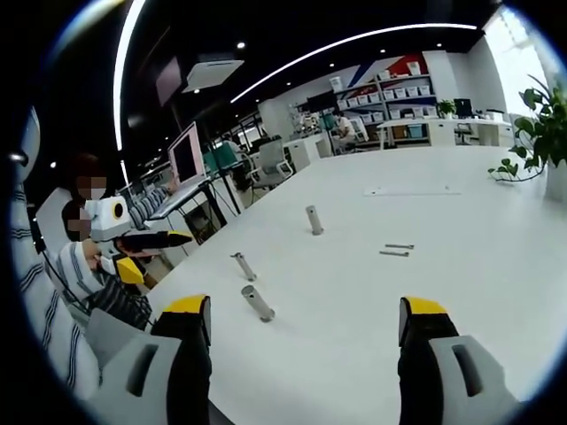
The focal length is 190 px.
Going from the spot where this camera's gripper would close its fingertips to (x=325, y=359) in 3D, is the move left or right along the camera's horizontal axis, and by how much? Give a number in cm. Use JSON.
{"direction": "right", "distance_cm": 3.0}

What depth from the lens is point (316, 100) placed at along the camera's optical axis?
3406mm

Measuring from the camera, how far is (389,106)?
12.346 ft

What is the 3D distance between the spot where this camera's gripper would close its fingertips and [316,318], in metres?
0.133

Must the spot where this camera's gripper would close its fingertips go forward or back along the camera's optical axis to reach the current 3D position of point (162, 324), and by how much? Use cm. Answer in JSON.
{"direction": "back", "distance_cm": 3.9}

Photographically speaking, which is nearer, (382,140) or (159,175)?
(382,140)

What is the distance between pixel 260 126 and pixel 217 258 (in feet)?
20.395

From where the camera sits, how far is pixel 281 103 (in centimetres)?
553.2

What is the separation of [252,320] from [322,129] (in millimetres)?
4262

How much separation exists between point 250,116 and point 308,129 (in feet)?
8.570

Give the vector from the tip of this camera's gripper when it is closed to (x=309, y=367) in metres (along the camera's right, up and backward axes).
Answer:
(0.012, -0.113, -0.042)

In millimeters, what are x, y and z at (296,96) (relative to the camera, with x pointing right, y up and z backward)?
(4, 3873, -5177)

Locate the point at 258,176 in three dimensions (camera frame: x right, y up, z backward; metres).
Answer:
(-0.617, 0.658, -2.971)

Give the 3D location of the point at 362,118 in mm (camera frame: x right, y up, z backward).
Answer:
(1806, 2684, -4373)

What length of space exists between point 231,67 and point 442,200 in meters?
3.549

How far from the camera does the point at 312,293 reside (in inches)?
10.82

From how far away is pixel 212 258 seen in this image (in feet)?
1.552

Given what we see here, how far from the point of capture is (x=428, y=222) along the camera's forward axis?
0.313m

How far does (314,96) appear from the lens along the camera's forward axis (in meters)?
3.385

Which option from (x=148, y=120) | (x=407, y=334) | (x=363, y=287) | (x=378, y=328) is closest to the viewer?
(x=407, y=334)

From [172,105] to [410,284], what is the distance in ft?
3.350

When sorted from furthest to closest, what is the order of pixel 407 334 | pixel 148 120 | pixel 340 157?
pixel 148 120, pixel 340 157, pixel 407 334

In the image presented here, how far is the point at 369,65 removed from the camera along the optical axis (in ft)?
12.074

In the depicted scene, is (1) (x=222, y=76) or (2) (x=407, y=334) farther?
(1) (x=222, y=76)

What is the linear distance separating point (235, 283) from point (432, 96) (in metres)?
5.160

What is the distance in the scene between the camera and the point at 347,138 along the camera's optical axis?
3872 mm
